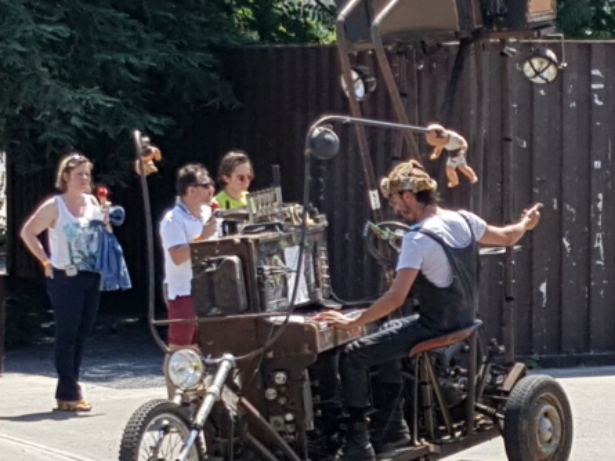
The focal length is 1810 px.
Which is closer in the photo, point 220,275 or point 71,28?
point 220,275

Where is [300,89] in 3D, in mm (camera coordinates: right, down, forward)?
(-61, -1263, 16150)

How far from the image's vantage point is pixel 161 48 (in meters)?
16.2

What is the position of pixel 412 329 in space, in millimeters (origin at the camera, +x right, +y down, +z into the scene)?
(515, 485, 8874)

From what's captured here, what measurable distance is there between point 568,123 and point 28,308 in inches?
257

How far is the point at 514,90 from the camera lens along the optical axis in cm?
1437

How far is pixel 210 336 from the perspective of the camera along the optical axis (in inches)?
347

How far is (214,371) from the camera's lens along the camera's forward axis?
8.52 m

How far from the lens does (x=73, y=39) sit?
1584cm

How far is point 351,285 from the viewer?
1541 cm

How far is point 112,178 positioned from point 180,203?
571 cm

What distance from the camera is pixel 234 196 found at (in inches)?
456

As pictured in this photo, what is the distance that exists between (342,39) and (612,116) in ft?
15.4

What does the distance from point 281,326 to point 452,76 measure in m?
2.61

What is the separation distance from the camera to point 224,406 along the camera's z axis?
8419 mm

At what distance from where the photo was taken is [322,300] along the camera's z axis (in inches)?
368

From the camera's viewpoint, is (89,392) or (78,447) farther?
(89,392)

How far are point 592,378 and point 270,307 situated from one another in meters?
5.64

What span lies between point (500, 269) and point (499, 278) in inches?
3.0

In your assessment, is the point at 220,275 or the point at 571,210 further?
the point at 571,210

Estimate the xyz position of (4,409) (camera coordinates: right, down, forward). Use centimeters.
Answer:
(-205, 121, 1245)

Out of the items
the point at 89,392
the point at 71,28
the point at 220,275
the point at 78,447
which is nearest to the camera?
the point at 220,275

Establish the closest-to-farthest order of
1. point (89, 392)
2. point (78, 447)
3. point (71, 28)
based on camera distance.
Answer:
point (78, 447) → point (89, 392) → point (71, 28)
